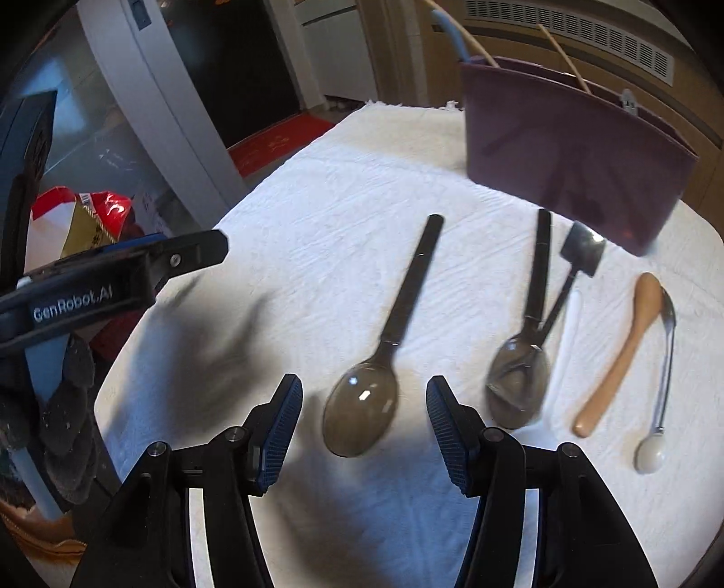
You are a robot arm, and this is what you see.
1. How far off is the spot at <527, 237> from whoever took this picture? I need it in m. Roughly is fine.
0.17 metres.
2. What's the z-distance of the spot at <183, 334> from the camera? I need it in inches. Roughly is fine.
7 inches.
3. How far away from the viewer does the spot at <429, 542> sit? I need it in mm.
92 millimetres.
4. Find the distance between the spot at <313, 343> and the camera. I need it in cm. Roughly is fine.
16 centimetres.
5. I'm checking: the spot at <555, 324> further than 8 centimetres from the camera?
Yep.
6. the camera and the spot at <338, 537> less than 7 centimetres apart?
Nope.
